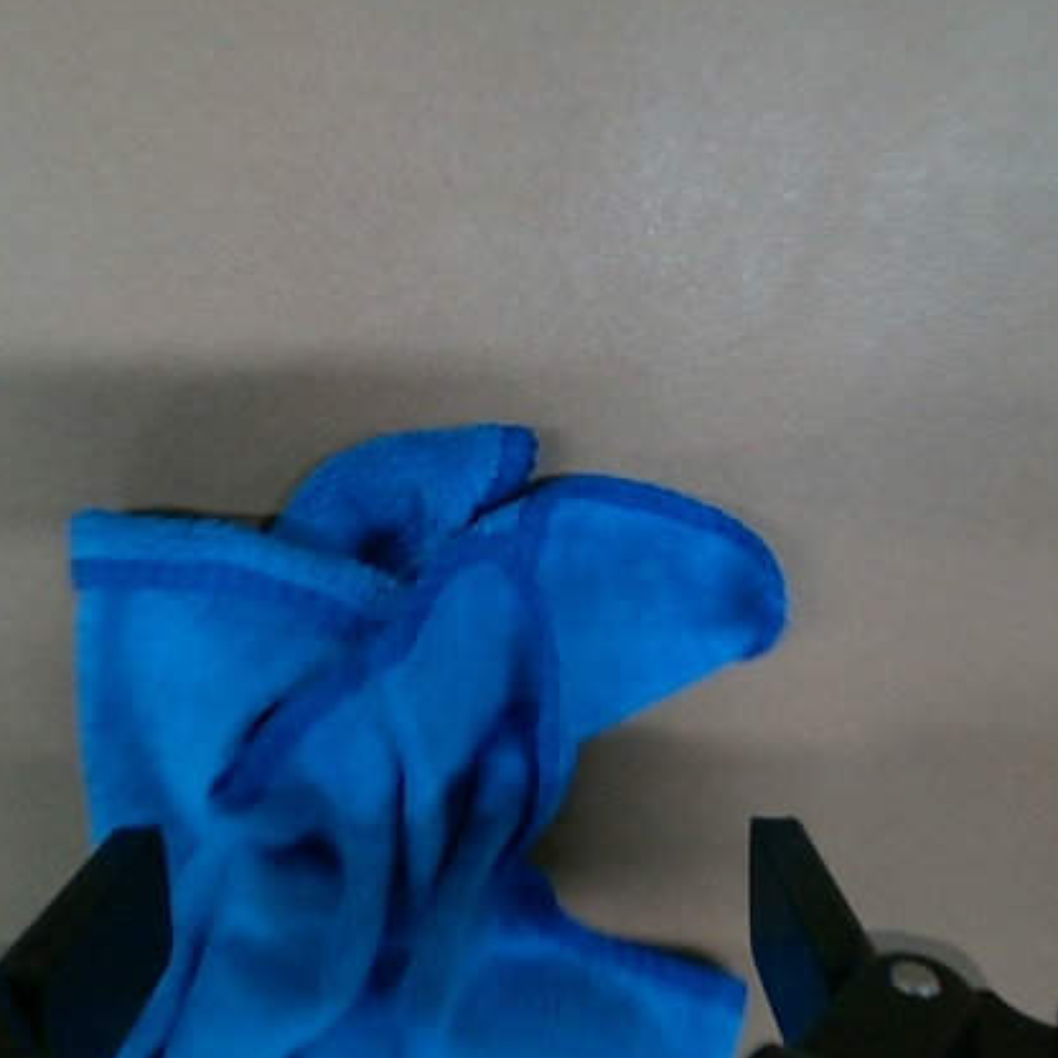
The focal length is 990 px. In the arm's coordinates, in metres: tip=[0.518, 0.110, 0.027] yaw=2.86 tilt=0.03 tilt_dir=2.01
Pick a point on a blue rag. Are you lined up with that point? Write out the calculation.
Blue rag: pixel (347, 700)
Going straight down, the gripper lands at: (460, 832)
Gap right in the picture ≈ -0.018 m
Gap up in the picture ≈ 0.024 m
Picture right, in the arm's axes = (cos(yaw), sin(yaw)) = (cos(2.86), sin(2.86)) = (-0.961, 0.278)
Picture up, in the arm's axes = (-sin(yaw), cos(yaw)) = (-0.278, -0.961)
Move = gap right * picture right + gap up * picture up = -0.018 * (-0.961, 0.278) + 0.024 * (-0.278, -0.961) = (0.011, -0.028) m
New position = tip + move = (0.518, 0.110) + (0.011, -0.028) = (0.529, 0.082) m
Length of the move = sqrt(0.011^2 + (-0.028)^2) = 0.030 m
Lined up (within 0.02 m)? 0.030 >= 0.02, so no
